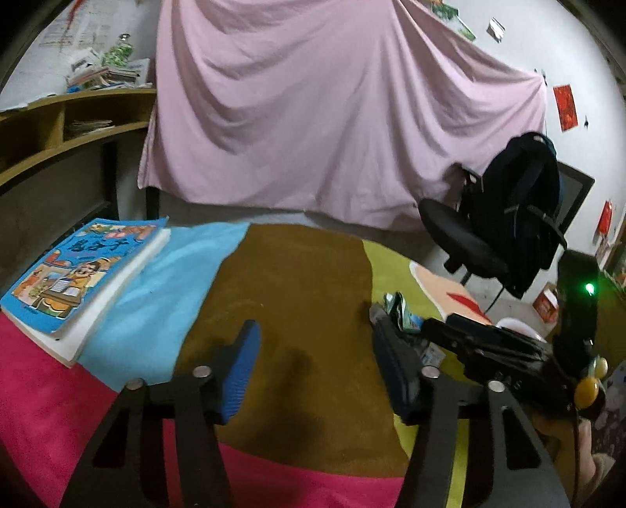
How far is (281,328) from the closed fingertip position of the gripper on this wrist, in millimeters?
51

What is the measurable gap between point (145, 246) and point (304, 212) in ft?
2.866

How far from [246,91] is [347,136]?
1.408 feet

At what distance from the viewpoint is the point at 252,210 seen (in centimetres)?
102.2

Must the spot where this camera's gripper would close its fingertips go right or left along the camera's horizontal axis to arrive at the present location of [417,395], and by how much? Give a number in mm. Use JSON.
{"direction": "right", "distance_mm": 34}

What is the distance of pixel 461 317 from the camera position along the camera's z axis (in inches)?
7.57

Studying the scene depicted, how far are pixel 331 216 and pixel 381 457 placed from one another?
98.9 centimetres

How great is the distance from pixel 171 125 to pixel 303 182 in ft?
1.949

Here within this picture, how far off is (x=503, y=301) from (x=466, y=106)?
1.497 meters

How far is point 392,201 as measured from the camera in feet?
3.275

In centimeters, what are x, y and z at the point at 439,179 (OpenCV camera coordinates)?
(55.9, -37.5, 92.5)

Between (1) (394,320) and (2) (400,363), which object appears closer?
(2) (400,363)

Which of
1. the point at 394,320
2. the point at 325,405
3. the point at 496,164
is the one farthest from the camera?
the point at 496,164

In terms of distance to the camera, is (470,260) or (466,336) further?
(470,260)

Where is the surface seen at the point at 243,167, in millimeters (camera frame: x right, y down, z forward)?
(-281, -382, 870)

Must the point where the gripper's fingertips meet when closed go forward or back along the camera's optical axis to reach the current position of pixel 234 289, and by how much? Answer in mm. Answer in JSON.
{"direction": "forward", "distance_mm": 62}

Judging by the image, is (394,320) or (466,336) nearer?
(466,336)

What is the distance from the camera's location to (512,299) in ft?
5.062

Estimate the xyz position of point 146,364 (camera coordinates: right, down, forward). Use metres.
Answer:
(-0.108, 0.065, 0.117)

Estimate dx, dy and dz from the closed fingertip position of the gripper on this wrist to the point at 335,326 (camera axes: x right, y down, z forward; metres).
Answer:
(0.017, 0.017, 0.061)

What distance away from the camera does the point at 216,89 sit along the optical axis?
0.646 m

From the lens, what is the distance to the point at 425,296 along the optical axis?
253 mm

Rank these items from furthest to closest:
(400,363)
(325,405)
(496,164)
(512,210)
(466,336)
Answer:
(496,164), (512,210), (466,336), (325,405), (400,363)

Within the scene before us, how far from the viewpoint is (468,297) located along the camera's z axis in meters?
0.309

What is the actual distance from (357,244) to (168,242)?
240mm

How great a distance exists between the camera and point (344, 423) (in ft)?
0.402

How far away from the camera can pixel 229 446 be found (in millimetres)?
92
